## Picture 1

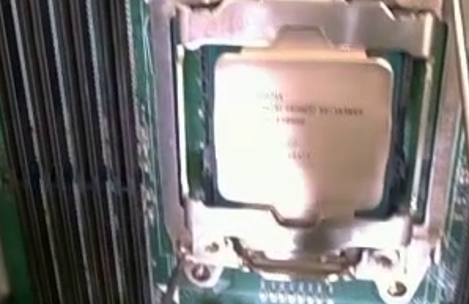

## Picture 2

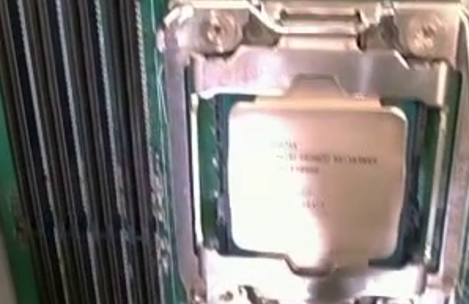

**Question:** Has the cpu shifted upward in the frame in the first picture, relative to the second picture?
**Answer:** yes

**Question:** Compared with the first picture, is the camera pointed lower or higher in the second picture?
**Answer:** higher

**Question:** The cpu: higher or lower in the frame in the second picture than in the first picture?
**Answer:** lower

